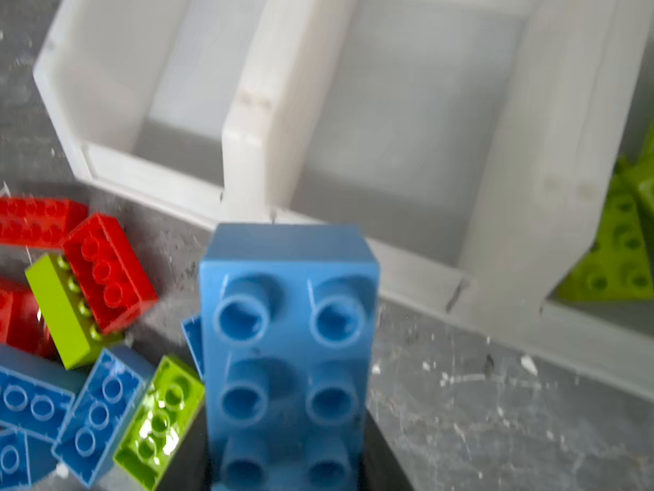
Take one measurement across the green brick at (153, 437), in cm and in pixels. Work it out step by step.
True size ~ 6.8 cm
Edges: (133, 477), (189, 368)
Apparent size = sqrt((189 - 133)**2 + (477 - 368)**2) = 123 px
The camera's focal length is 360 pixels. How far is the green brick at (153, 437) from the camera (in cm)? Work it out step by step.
Depth = focal length * true size / apparent size = 360 * 6.8 / 123 = 19.9 cm
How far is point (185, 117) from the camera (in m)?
0.248
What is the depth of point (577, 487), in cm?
17.5
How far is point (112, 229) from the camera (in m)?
0.230
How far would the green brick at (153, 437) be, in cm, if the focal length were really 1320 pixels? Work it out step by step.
Depth = focal length * true size / apparent size = 1320 * 6.8 / 123 = 73.0 cm
